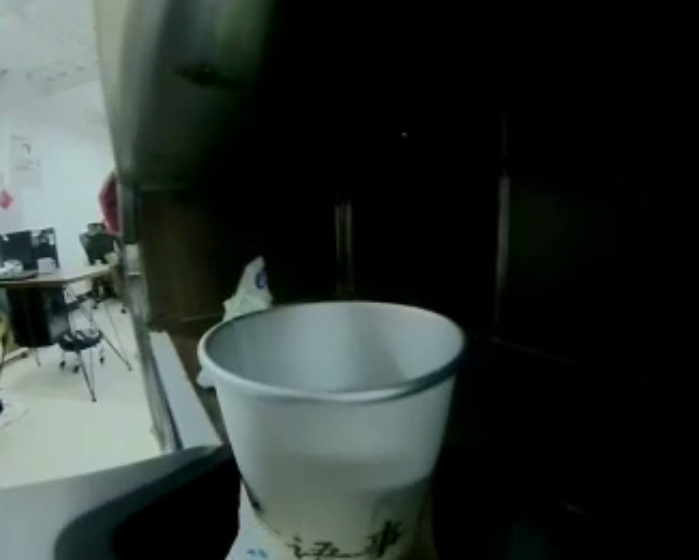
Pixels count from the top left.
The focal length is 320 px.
depth order the white paper cup at x=331, y=447 vs the spot at x=164, y=144 - farther	the spot at x=164, y=144
estimated 3D distance, the spot at x=101, y=359 to the spot at x=202, y=3	264 cm
the spot at x=170, y=331 / the spot at x=52, y=385 distance	204 cm
